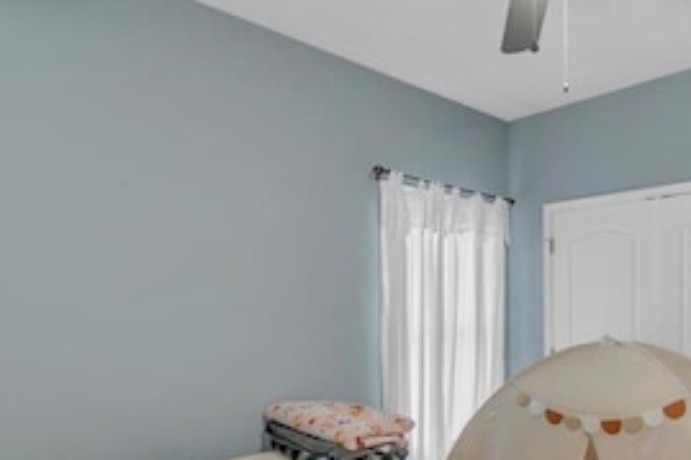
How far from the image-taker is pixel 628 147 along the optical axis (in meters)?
3.14

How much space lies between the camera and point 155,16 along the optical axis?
2698mm

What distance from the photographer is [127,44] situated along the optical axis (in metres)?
2.63

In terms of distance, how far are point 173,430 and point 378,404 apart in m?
0.98

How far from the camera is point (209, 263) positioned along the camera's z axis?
2679mm

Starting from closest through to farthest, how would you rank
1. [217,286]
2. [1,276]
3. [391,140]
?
[1,276]
[217,286]
[391,140]

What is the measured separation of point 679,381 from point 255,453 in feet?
5.96

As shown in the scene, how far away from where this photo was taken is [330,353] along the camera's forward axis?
2.94 m

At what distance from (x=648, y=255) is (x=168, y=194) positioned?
7.53 ft

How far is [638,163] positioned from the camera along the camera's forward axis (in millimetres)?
3067

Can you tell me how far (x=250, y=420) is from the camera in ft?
8.81

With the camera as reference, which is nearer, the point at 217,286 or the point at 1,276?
the point at 1,276

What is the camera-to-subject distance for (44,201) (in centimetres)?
238

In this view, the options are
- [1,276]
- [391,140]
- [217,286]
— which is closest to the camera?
[1,276]

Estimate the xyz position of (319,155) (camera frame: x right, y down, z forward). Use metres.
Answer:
(-0.07, -0.33, 3.04)

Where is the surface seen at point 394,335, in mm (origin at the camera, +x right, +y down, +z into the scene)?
(283, 561, 3107)

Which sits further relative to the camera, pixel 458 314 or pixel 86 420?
pixel 458 314

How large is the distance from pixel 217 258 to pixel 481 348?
1.61 meters

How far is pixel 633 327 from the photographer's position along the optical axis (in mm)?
2955

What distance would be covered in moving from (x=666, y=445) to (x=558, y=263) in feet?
5.10

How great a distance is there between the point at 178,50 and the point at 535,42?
147 centimetres

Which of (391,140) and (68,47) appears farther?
(391,140)

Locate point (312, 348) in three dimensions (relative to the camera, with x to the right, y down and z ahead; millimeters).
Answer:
(-119, 573, 2895)
